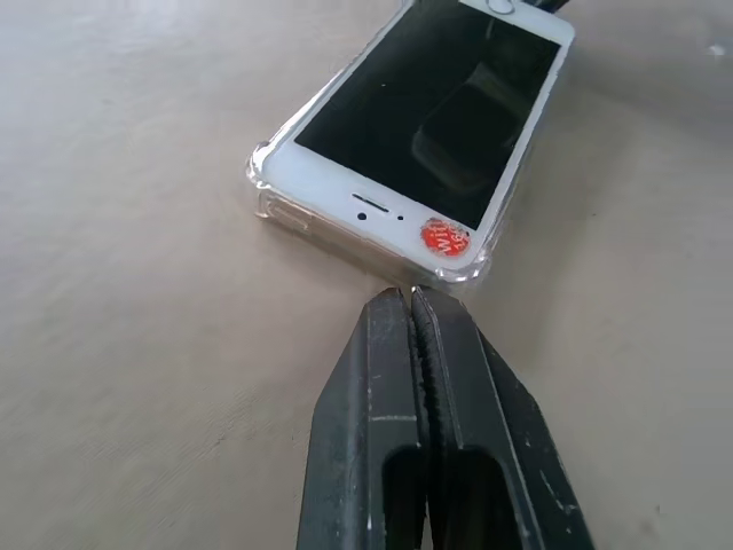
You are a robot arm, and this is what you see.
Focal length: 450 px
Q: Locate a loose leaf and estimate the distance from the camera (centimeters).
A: No loose leaf in view, so I can't say.
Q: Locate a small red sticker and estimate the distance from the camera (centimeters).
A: (x=444, y=237), 10.7 cm
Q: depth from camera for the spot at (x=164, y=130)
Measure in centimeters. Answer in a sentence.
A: From where the picture was taken, the spot at (x=164, y=130) is about 12.1 cm away.
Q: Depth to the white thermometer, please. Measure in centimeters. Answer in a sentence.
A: I don't see the white thermometer anywhere in the frame.
